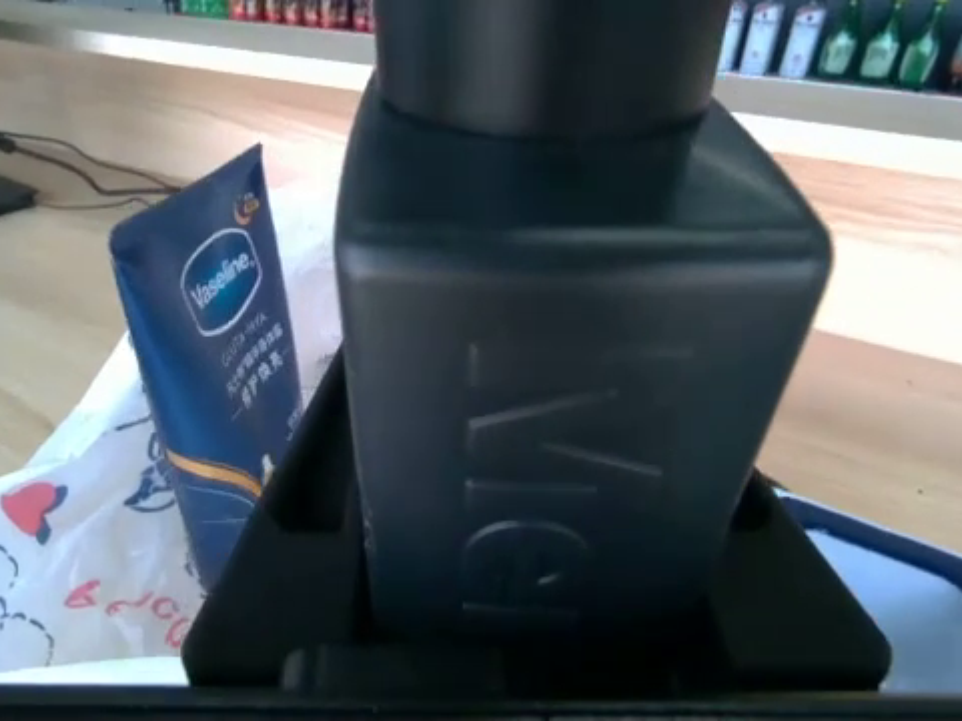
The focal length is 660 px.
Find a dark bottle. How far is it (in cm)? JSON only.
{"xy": [584, 247], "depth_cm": 4.9}
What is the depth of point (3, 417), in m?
0.371
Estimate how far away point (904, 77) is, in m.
1.498
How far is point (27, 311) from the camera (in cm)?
46.9
